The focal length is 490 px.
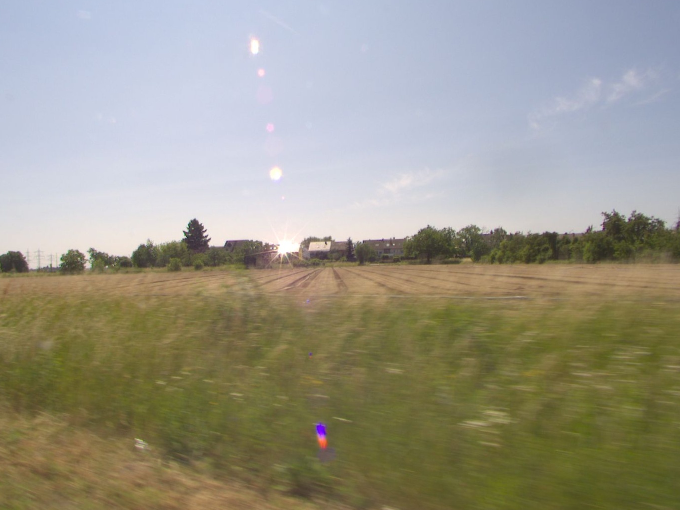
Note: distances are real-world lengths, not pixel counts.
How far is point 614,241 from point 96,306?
73.9m

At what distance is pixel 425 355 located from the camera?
5807 mm

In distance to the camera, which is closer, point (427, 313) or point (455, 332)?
point (455, 332)

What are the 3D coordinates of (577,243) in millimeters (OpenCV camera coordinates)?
(37451, -1742, 82206)

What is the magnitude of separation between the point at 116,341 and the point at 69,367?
613mm

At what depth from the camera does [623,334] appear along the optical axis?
483cm

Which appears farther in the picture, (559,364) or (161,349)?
(161,349)

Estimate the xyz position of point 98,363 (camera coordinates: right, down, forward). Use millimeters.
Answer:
(-3008, 1299, 5794)

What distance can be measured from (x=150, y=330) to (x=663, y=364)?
5754mm

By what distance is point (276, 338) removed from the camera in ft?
19.8

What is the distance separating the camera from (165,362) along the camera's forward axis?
6.00m

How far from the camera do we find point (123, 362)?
5.95 metres

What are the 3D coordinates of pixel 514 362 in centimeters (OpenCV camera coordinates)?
(188, 113, 551)

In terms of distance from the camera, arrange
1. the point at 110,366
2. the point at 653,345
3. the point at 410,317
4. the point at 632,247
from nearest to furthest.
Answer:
the point at 653,345
the point at 110,366
the point at 410,317
the point at 632,247

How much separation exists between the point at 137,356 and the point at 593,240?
77.3m

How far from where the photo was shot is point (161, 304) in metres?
8.32

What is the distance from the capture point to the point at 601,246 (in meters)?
73.2

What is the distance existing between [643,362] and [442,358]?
1892 millimetres

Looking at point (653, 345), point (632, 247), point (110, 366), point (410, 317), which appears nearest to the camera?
point (653, 345)

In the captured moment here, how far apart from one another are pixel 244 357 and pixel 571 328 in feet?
11.4

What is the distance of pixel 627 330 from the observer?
4.99 m

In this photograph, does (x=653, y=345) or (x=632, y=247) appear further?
(x=632, y=247)

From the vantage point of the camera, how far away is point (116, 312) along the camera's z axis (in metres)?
8.38
